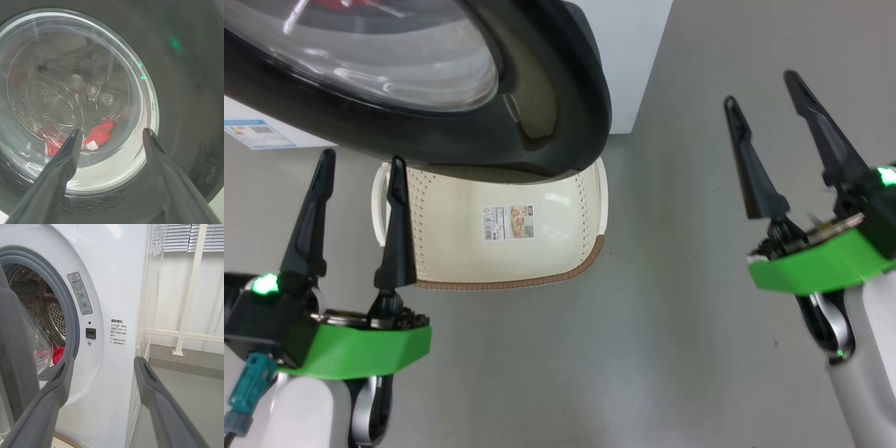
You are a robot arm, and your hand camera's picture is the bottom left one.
Q: Can you tell if the white washing machine at (114, 286) is closer to the camera than the white railing at (193, 286)?
A: yep
Q: How much distance separates the camera from the spot at pixel (87, 358) (inches)?
A: Roughly 13.7 inches from the viewpoint.
Q: In three-dimensional space, how far apart are the spot at pixel (195, 319) and the white washing machine at (114, 286) (inches)?
A: The distance is about 46.0 inches.
